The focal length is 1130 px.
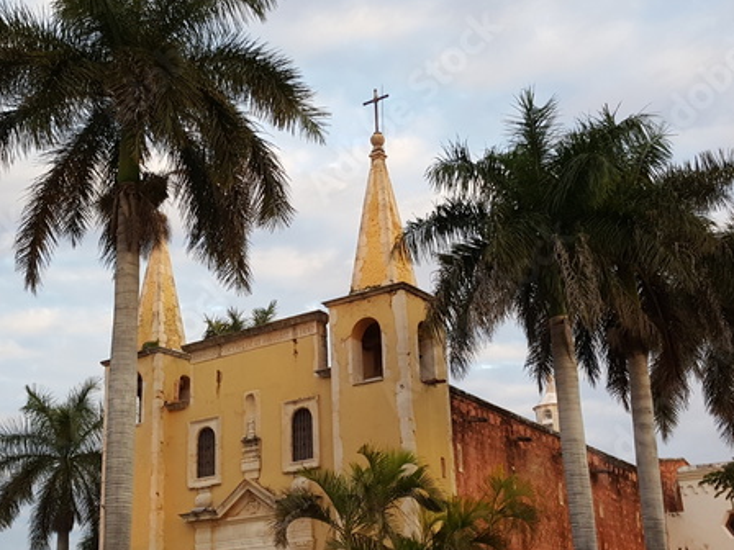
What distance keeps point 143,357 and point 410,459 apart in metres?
10.9

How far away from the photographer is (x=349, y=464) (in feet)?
84.2

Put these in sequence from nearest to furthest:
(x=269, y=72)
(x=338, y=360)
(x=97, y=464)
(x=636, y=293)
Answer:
(x=269, y=72) < (x=636, y=293) < (x=338, y=360) < (x=97, y=464)

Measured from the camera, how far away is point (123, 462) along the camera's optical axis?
17.0 m

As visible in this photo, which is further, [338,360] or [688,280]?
[338,360]

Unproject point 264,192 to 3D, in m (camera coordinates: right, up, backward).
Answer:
(-1.77, 1.43, -19.45)

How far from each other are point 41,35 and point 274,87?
3.89m

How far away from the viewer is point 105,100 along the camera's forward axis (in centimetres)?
1863

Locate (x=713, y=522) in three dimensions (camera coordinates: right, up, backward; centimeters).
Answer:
(1081, -777, -3617)

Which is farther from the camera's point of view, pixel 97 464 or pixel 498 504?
pixel 97 464

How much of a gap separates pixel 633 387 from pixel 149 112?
1150 centimetres

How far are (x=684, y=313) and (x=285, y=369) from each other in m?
9.68

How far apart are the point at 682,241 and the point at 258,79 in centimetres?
890

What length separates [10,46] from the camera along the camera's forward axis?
18.0 m

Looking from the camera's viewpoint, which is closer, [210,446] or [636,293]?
[636,293]

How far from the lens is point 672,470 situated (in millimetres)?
37629

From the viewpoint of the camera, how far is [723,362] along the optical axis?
2537 cm

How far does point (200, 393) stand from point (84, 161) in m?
11.5

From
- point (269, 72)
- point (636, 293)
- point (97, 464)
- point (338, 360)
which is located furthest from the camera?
point (97, 464)

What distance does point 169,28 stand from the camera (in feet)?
60.6

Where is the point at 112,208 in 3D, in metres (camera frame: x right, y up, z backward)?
(-4.21, 1.10, -18.46)

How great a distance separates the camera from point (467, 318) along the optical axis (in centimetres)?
2174

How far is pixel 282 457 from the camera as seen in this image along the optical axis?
27100 mm
